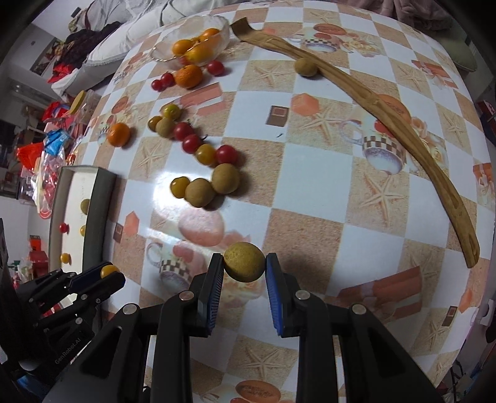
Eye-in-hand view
If a background remover erased everything farther away than the nearer of the bigger rough tan round fruit at pixel x=243, y=259 and the red cherry tomato at pixel x=192, y=142, would the bigger rough tan round fruit at pixel x=243, y=259 survive?
1. no
2. yes
2.
If the picture loses rows of pixels from its top, does the bigger rough tan round fruit at pixel x=243, y=259 outlast the red cherry tomato at pixel x=192, y=142?
1. yes
2. no
1.
